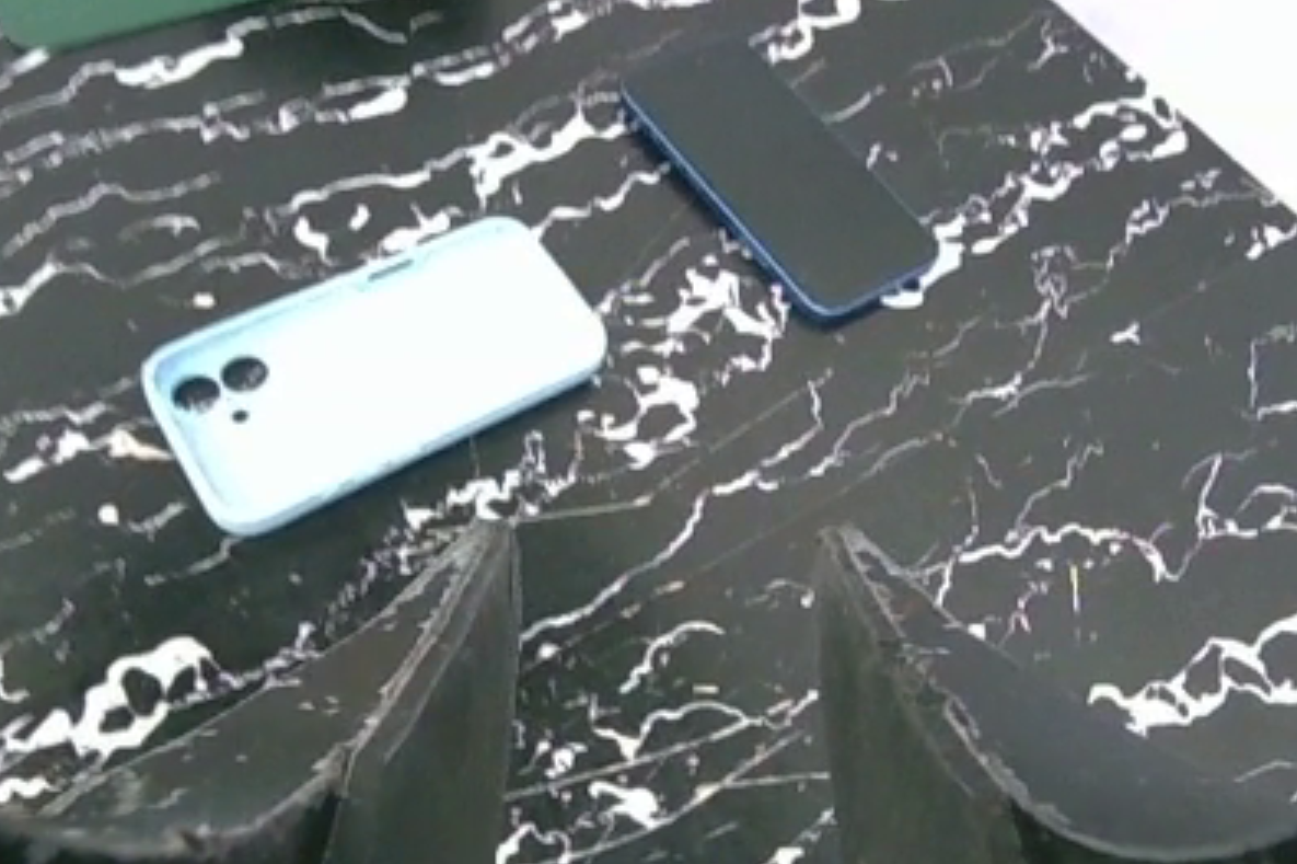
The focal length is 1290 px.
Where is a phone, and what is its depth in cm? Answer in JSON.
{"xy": [297, 402], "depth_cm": 44.3}
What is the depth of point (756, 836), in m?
0.39
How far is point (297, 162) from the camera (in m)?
0.51
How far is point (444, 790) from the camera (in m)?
0.10
